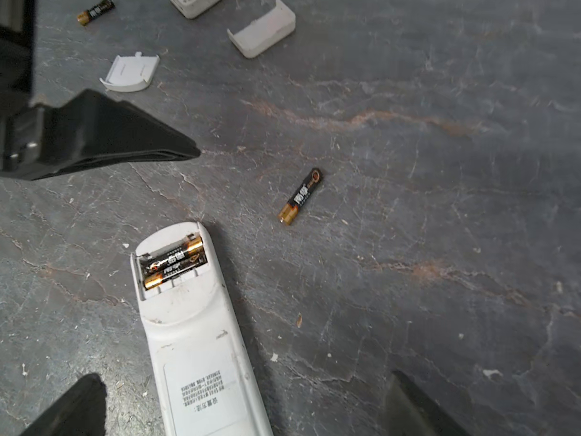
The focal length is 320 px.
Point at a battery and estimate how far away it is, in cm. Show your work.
Position in the image: (291, 208)
Edges: (282, 222), (319, 170)
Span in pixels = √((319 − 282)² + (222 − 170)²) = 64 px
True span ≈ 4.4 cm
Depth = focal length × true span / span in pixels = 320 × 4.4 / 64 = 22.0 cm
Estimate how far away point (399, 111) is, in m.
0.238
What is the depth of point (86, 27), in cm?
36.5
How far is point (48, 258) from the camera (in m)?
0.255
